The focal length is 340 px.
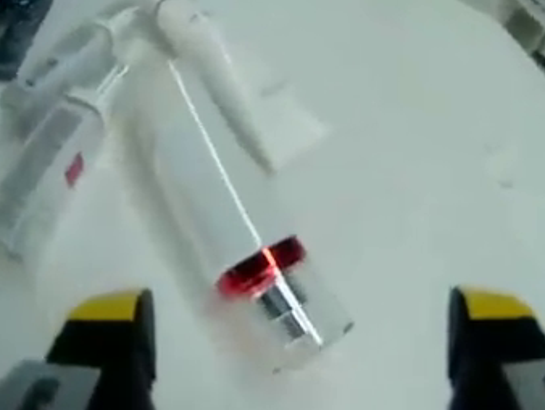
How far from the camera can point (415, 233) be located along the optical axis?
8.44 inches

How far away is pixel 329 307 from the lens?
139mm

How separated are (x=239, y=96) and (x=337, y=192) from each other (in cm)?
9.1

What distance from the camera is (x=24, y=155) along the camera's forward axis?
12.6cm

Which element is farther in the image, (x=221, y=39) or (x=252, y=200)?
(x=221, y=39)

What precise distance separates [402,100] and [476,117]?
11.9cm

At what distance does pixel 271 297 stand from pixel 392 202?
4.90 inches

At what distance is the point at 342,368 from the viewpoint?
0.16 metres

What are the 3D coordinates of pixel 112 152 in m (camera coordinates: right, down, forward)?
(-0.090, -0.026, 0.172)

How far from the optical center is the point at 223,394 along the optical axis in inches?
5.36

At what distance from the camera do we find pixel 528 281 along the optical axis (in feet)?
0.75

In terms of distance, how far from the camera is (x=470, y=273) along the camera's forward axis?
0.21 metres

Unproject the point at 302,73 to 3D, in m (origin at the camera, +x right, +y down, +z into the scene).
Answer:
(0.023, -0.105, 0.256)

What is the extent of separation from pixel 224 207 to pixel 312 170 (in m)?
0.08

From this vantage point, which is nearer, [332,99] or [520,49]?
[332,99]

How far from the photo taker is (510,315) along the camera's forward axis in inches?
3.12

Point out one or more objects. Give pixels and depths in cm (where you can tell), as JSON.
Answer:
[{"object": "white tube", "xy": [216, 76], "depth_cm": 21.6}, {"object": "white table", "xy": [461, 152], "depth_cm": 28.0}, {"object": "red label", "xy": [74, 170], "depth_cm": 14.6}, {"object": "long clear bottle", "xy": [207, 225]}]

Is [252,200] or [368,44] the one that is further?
[368,44]
